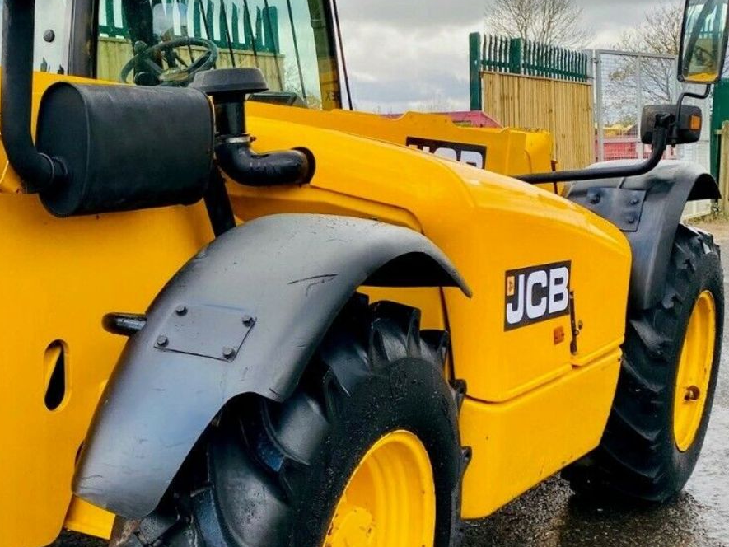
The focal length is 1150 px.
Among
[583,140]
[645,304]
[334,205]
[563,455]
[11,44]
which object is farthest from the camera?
[583,140]

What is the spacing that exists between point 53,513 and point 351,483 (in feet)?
2.14

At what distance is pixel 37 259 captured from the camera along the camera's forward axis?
2.24 metres

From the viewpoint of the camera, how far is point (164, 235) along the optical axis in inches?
102

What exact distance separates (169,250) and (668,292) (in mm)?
2289

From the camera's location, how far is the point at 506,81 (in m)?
14.2

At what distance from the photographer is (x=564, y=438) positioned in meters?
3.49

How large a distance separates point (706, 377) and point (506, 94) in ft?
31.3

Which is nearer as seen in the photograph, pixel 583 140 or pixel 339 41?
pixel 339 41

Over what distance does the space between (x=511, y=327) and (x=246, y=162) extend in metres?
0.92

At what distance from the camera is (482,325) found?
3.00 meters

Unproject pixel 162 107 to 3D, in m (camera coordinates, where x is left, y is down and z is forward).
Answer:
(0.41, -0.34, 2.34)

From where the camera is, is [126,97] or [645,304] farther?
[645,304]

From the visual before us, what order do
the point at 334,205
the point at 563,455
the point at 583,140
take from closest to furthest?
1. the point at 334,205
2. the point at 563,455
3. the point at 583,140

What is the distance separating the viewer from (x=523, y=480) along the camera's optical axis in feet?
10.7

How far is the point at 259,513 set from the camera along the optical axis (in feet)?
6.94

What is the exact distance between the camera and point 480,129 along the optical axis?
14.8ft

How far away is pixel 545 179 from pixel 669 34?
2620cm

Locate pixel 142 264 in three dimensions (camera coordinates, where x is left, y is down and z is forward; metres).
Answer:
(0.50, -0.02, 2.53)

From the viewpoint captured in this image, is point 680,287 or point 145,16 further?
point 680,287

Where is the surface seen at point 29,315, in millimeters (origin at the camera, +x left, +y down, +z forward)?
(668, 83, 2229)

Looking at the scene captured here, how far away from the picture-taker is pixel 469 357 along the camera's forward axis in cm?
304

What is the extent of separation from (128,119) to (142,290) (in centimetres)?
45
